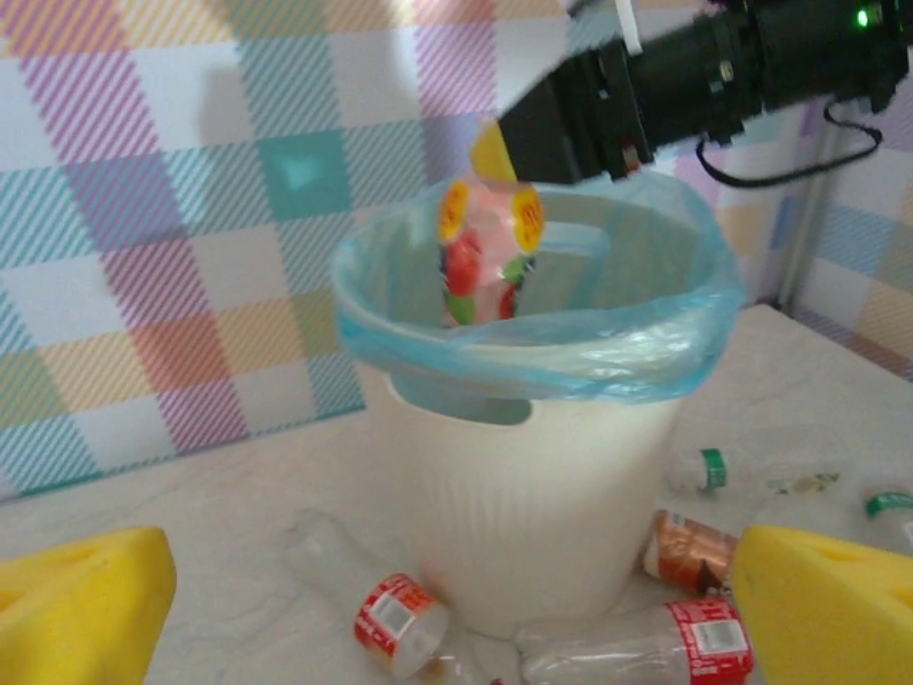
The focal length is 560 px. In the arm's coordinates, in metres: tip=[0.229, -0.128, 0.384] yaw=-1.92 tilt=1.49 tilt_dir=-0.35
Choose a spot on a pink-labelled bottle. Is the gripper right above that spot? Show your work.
Pink-labelled bottle: at (485, 250)
Spot straight below the gripper: below the picture
Offset right in the picture ≈ 0.020 m
Offset up in the picture ≈ 0.263 m
Picture right, in the arm's axes = (cos(yaw), sin(yaw)) = (cos(-1.92), sin(-1.92)) = (-0.342, -0.940)
Picture up, in the arm's axes = (-sin(yaw), cos(yaw)) = (0.940, -0.342)
Move = offset right × picture right + offset up × picture up = 0.020 × (-0.342, -0.940) + 0.263 × (0.940, -0.342) = (0.240, -0.109) m
Target = tip + move = (0.229, -0.128) + (0.240, -0.109) = (0.469, -0.237) m
Length of the move = √(0.240² + (-0.109)²) = 0.264 m
Lined up (within 0.02 m)? 0.264 ≥ 0.02, so no
